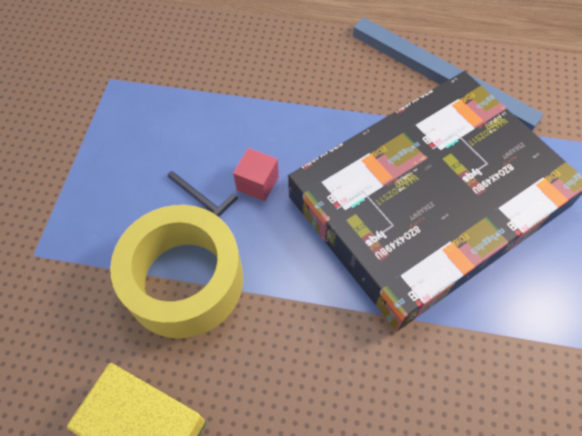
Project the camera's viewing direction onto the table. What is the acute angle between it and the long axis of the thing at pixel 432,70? 49 degrees
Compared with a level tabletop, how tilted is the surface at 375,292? 90 degrees
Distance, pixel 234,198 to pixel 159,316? 15.2 centimetres
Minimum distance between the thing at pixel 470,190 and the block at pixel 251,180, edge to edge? 2.0 centimetres
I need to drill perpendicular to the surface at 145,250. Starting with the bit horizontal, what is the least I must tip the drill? 0 degrees
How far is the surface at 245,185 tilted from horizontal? 90 degrees
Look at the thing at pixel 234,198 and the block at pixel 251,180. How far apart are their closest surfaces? 0.7 centimetres
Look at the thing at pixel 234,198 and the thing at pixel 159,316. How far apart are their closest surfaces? 1.6 centimetres
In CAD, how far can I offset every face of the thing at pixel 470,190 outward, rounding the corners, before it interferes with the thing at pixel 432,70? 0.6 centimetres
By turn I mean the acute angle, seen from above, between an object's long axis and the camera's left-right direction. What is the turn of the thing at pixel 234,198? 41 degrees
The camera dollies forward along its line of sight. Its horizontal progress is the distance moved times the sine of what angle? 28 degrees
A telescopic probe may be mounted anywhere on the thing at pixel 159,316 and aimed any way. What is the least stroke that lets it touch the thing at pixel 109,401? 4.2 centimetres
